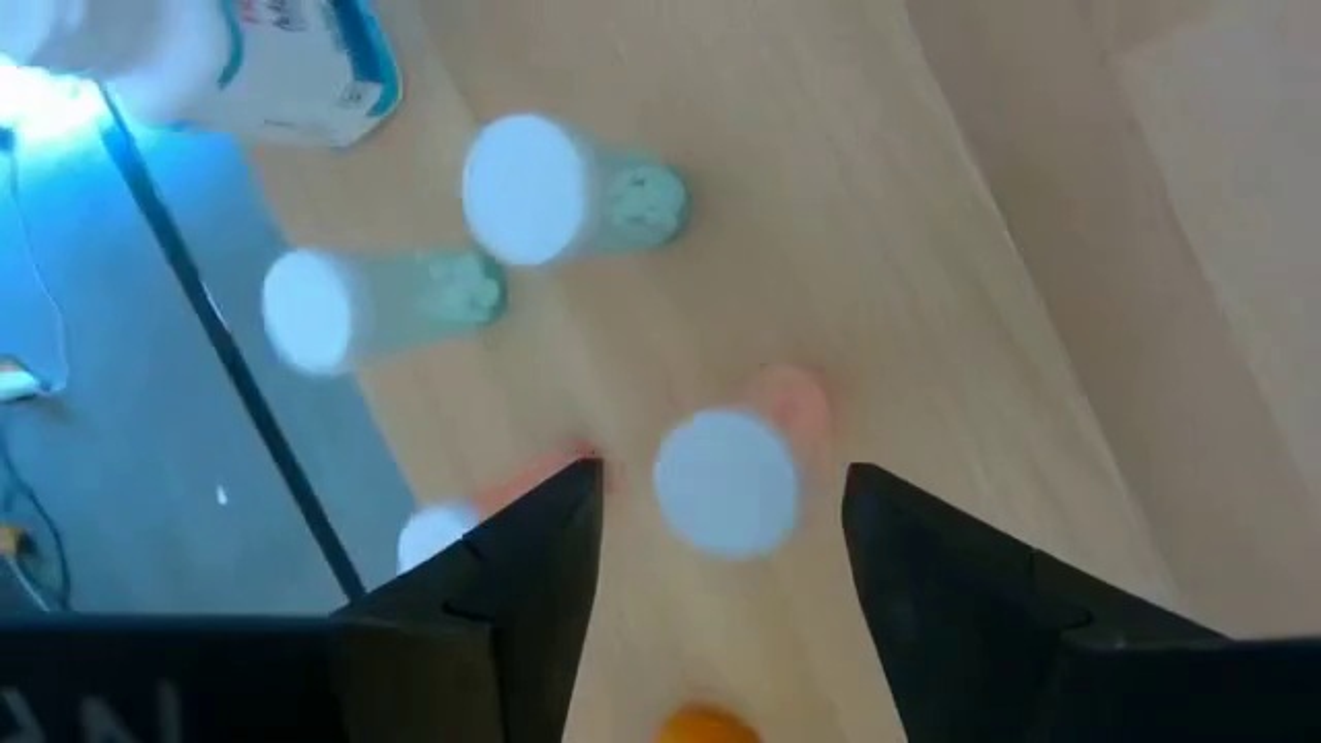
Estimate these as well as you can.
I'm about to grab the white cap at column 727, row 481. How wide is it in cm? Measured across, the white cap at column 727, row 481 comes to 2.6 cm.
